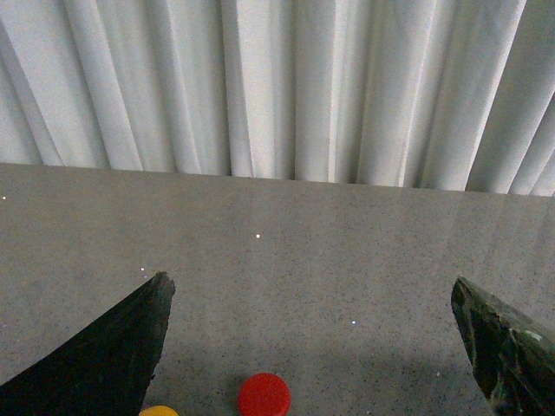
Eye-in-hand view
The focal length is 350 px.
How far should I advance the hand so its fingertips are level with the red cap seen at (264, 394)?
Looks like 7.4 centimetres.
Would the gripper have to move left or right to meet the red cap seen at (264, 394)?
From what I can see, left.
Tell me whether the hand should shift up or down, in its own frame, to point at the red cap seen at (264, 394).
You'd move down.
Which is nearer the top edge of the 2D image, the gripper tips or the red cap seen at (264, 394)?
The gripper tips are nearer the top of the 2D image than the red cap seen at (264, 394).
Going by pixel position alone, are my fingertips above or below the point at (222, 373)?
The fingertips appear above the point at (222, 373) in the picture.
